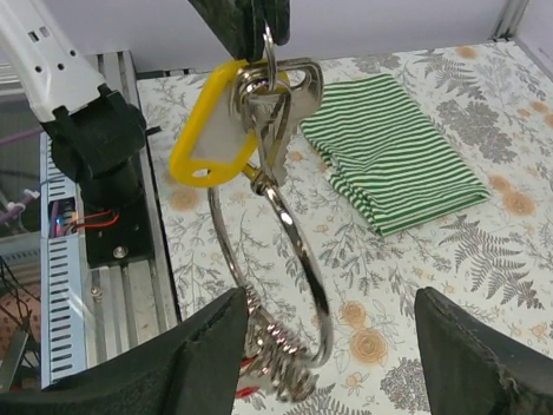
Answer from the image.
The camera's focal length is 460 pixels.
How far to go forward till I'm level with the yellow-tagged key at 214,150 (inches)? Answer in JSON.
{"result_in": 0.5}
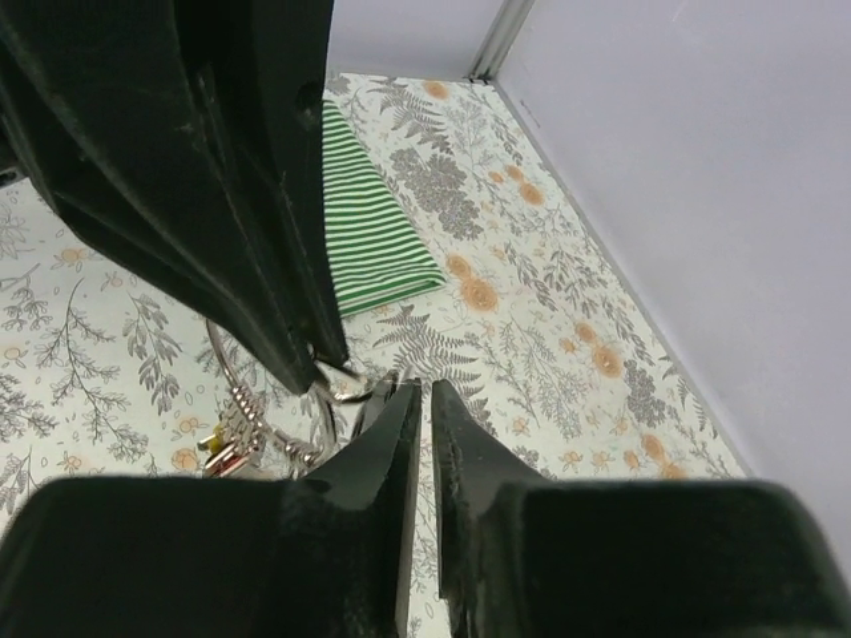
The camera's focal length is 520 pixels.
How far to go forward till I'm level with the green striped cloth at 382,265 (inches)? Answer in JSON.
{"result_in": 12.0}
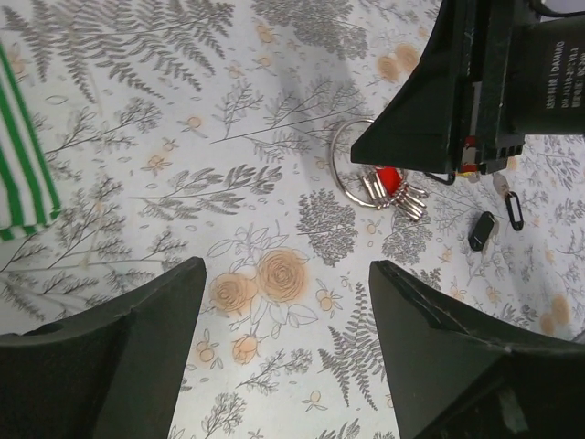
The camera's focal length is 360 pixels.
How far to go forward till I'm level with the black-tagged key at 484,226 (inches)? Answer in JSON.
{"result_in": 6.4}
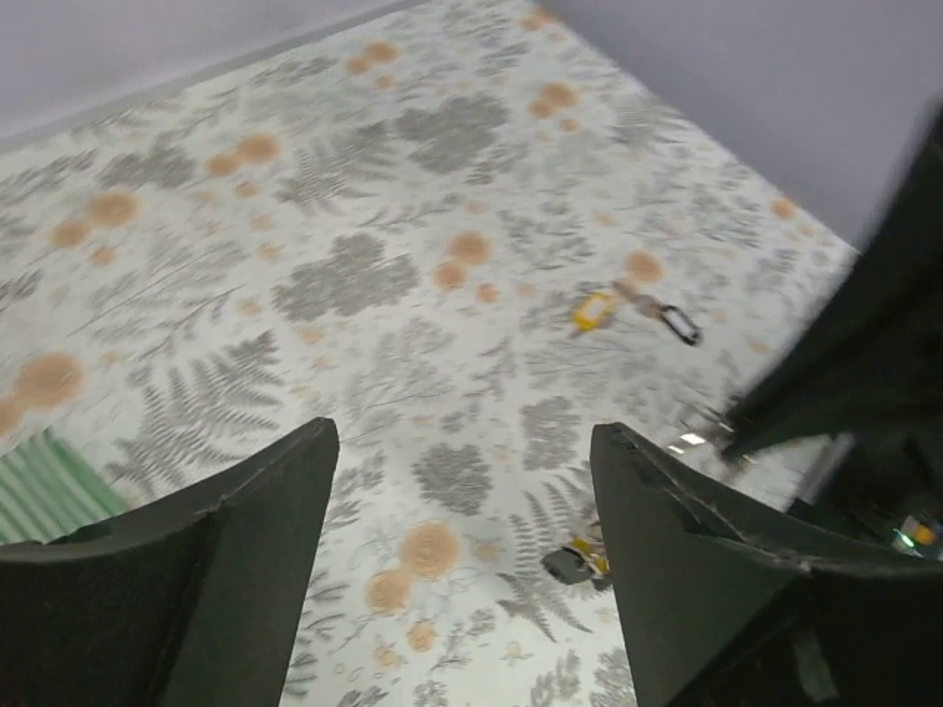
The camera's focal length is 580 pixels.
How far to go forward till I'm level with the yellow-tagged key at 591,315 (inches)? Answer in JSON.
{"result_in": 11.8}
